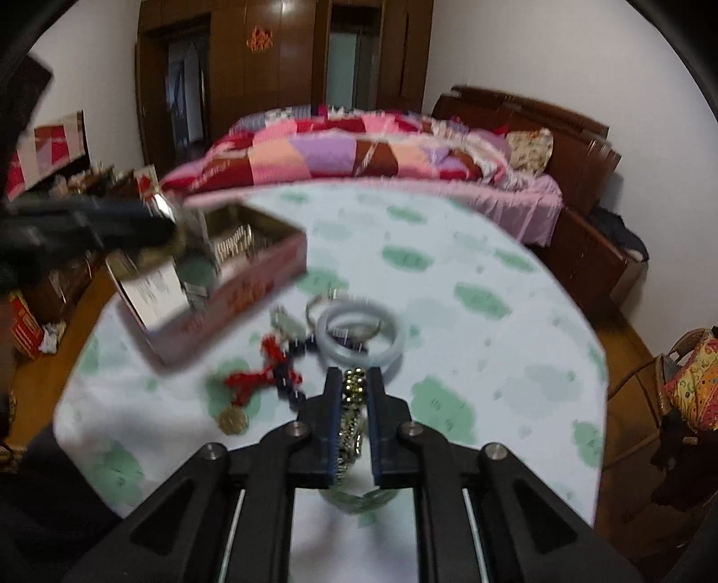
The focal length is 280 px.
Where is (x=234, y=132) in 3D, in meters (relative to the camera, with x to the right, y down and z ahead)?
(-0.732, -1.096, 1.377)

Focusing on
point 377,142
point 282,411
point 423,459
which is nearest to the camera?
point 423,459

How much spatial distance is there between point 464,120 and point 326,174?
6.196 ft

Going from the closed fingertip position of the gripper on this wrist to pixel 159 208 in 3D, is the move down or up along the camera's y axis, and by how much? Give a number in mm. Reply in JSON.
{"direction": "up", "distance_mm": 82}

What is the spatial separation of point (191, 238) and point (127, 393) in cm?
15.3

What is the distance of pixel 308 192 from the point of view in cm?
46.1

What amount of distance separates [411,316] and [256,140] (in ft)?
3.82

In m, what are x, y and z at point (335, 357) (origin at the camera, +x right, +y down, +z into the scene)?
(-0.011, 0.038, 0.202)

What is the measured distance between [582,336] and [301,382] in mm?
319

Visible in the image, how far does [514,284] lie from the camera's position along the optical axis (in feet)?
1.00

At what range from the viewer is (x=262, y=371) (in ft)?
0.66

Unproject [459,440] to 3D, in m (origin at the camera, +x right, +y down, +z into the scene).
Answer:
(0.080, 0.098, 0.172)

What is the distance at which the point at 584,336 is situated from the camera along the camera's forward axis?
0.24 m

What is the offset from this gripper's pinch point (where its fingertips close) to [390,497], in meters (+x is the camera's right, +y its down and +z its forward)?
(0.024, 0.083, 0.011)

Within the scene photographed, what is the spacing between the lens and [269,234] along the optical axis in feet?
1.09

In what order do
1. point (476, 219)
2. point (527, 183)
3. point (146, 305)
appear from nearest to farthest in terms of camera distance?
1. point (146, 305)
2. point (476, 219)
3. point (527, 183)

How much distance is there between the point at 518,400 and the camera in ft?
0.64

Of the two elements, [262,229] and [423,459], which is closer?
[423,459]

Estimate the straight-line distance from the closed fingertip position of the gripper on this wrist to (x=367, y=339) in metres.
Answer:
0.12

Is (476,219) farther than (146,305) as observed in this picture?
Yes

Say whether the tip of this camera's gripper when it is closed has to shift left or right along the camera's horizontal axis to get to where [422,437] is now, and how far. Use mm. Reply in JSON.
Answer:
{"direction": "right", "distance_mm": 20}

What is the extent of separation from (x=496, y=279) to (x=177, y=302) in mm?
374

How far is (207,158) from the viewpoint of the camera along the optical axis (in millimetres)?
894

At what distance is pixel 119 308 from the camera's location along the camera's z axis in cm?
23.0

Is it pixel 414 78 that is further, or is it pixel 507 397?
pixel 414 78

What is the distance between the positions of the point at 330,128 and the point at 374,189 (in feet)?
2.76

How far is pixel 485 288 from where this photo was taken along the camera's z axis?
0.30 metres
